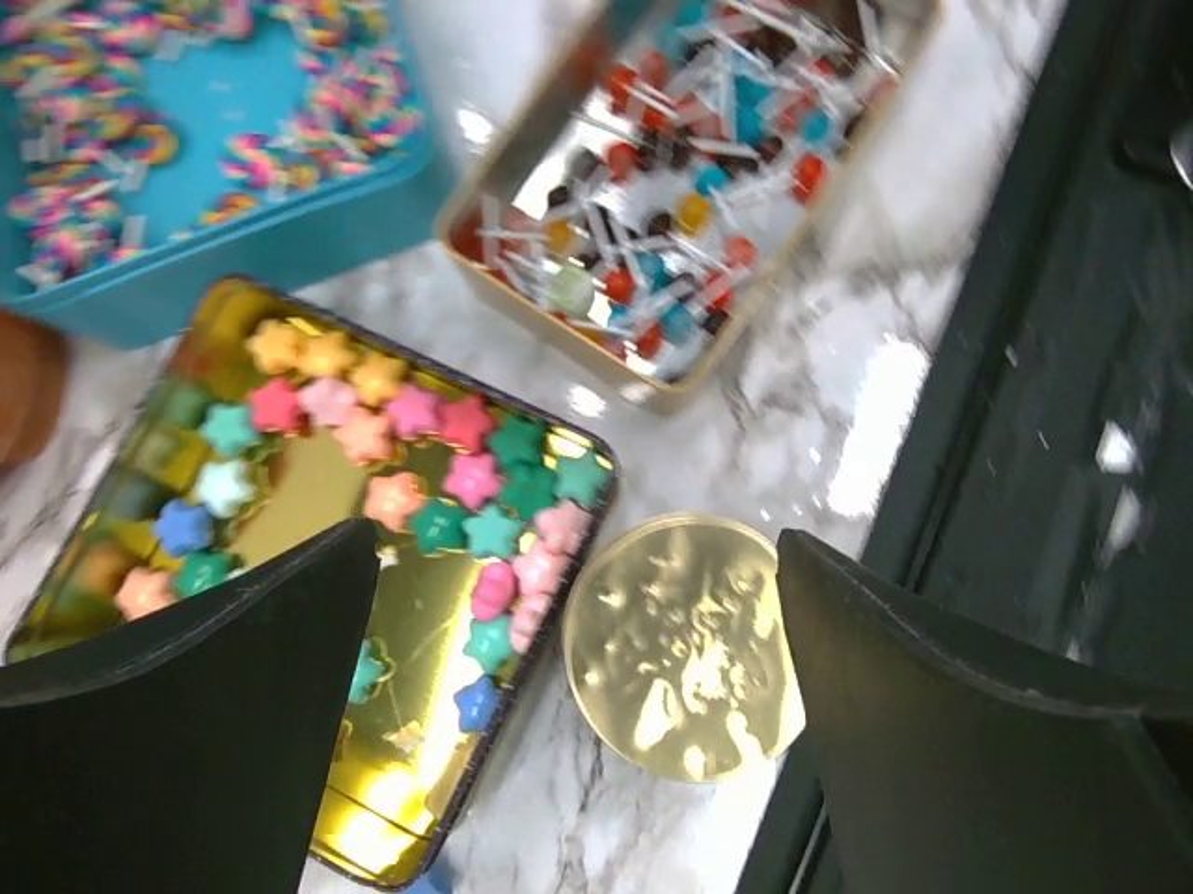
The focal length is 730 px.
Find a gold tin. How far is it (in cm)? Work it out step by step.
Location: (681, 675)
Endpoints: (655, 519), (700, 781)
Apparent size = sqrt((700 - 655)**2 + (781 - 519)**2) = 266 px
Physical size ~ 8.2 cm
Distance = focal length * physical size / apparent size = 730 * 8.2 / 266 = 22.5 cm
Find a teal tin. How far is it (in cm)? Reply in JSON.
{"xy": [220, 92], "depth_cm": 33.9}
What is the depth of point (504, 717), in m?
0.25
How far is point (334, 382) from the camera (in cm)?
29.6
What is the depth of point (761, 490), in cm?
30.3
